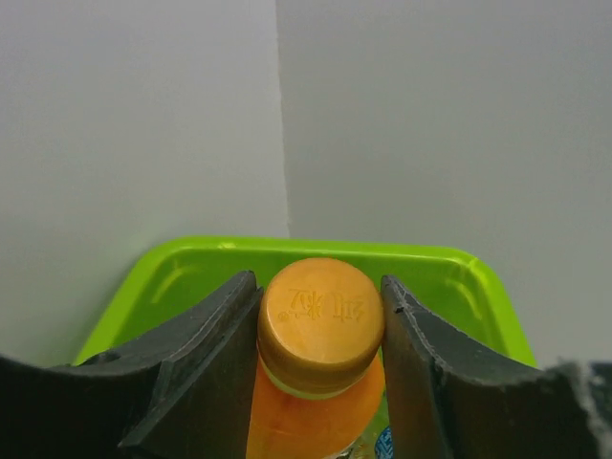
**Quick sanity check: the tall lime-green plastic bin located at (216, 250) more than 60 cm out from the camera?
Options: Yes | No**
No

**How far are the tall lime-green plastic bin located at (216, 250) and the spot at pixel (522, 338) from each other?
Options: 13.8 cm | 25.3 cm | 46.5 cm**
25.3 cm

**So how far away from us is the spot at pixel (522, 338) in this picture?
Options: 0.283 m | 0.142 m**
0.283 m

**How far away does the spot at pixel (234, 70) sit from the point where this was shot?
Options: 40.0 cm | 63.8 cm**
40.0 cm

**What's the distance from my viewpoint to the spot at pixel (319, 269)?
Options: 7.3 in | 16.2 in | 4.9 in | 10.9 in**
4.9 in

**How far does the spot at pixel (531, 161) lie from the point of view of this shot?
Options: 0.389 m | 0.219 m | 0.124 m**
0.389 m

